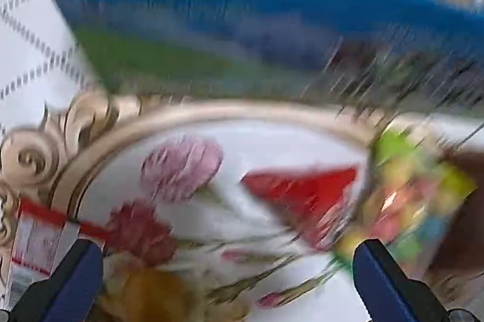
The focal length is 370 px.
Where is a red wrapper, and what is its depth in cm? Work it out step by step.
Position in the image: (307, 196)
Opposite edges: (300, 170), (304, 241)
Size in the image = √((304 - 300)² + (241 - 170)²) = 71 px
Physical size ≈ 3.8 cm
Depth = focal length · physical size / size in the image = 370 · 3.8 / 71 = 19.8 cm
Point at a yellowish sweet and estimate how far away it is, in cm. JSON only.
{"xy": [156, 301], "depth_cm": 18.5}
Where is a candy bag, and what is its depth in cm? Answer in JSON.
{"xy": [410, 213], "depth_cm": 18.8}
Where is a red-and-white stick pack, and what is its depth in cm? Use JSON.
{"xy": [37, 257], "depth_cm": 18.1}
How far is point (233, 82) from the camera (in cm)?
16.9
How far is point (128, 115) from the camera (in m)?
0.192
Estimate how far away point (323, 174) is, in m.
0.191
